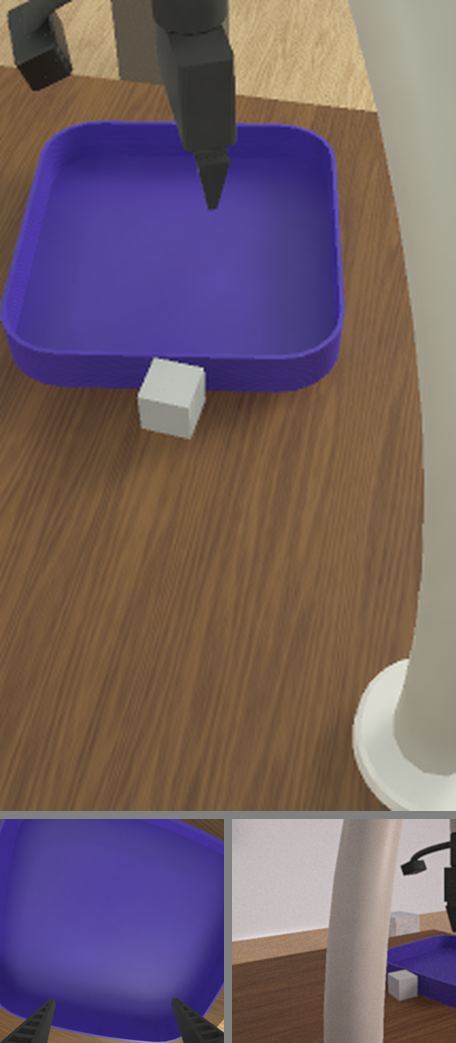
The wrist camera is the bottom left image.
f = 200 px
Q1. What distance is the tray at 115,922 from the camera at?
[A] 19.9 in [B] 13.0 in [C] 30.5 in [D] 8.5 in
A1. [D] 8.5 in

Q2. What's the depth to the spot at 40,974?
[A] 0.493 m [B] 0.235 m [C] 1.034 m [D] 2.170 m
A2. [B] 0.235 m

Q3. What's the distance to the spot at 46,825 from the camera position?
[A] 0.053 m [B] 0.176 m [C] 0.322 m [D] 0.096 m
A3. [B] 0.176 m

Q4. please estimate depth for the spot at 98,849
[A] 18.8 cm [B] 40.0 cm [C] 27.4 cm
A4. [A] 18.8 cm

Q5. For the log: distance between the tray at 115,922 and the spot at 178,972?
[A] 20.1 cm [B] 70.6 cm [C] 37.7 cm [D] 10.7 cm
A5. [D] 10.7 cm

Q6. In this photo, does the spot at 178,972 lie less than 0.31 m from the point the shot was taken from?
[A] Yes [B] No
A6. [A] Yes

